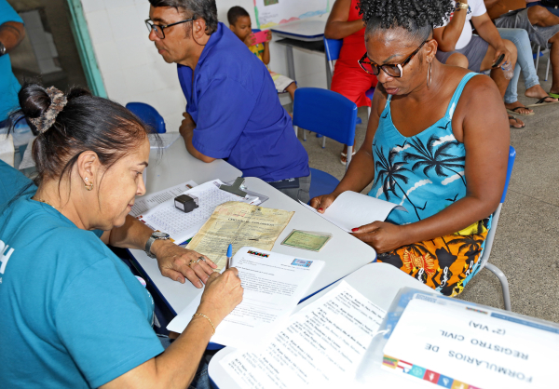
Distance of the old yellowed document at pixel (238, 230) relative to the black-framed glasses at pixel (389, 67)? Roughly 0.51m
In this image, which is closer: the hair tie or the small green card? The hair tie
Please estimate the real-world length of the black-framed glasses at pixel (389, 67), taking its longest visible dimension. Roughly 0.17m
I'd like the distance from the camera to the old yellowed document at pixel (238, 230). Roughly 1.28m
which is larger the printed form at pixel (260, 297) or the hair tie The printed form
